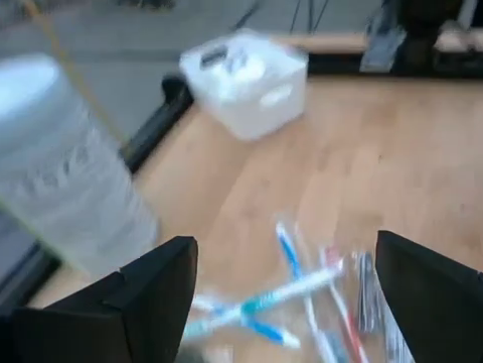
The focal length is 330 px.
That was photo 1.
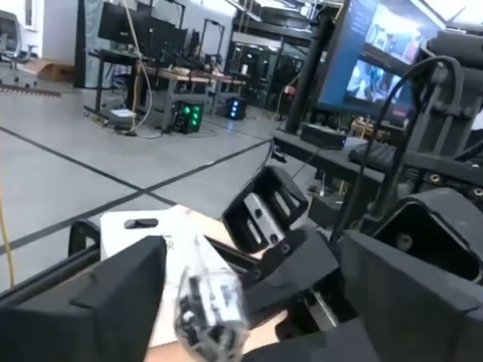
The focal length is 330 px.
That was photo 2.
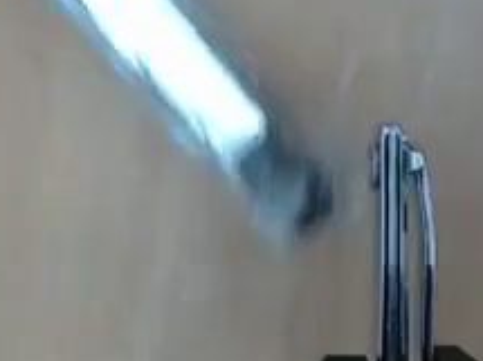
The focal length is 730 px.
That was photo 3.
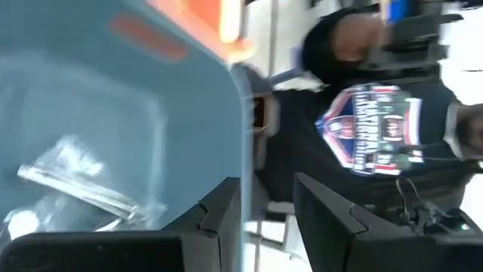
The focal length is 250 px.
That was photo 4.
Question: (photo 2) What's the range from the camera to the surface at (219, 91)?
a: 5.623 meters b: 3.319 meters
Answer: a

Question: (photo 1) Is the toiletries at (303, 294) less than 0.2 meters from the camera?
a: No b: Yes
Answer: a

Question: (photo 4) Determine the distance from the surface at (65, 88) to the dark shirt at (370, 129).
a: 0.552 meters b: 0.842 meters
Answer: a

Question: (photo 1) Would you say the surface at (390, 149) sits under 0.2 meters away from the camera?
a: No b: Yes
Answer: a

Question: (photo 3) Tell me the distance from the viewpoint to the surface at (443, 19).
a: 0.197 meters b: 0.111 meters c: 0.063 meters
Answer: b

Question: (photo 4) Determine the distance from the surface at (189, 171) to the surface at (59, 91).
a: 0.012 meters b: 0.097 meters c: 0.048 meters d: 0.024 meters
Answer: b

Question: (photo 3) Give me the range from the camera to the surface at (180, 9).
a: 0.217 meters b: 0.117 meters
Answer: b

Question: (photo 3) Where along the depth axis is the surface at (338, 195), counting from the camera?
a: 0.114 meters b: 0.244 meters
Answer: a

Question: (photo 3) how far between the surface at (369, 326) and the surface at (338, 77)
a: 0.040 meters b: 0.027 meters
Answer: a

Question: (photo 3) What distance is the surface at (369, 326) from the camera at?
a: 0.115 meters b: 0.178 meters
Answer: a

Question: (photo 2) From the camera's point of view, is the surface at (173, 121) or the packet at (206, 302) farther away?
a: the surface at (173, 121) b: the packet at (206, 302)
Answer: a

